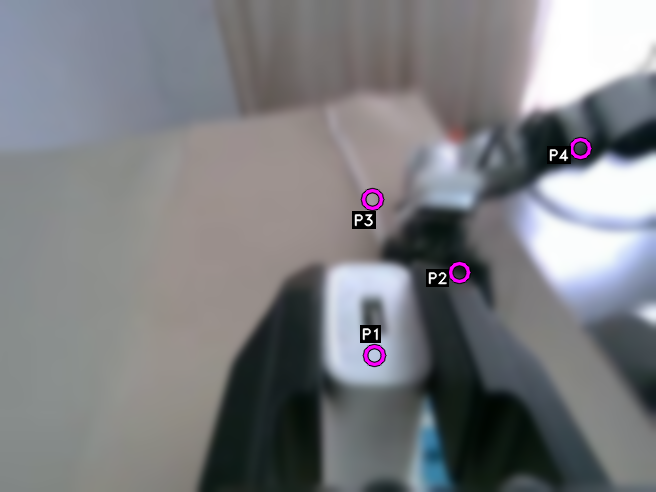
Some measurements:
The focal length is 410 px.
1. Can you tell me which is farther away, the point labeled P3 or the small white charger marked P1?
The point labeled P3
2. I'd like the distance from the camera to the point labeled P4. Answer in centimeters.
34.9 centimeters
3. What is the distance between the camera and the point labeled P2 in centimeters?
30.5 centimeters
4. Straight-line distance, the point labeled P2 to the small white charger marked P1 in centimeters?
24.4 centimeters
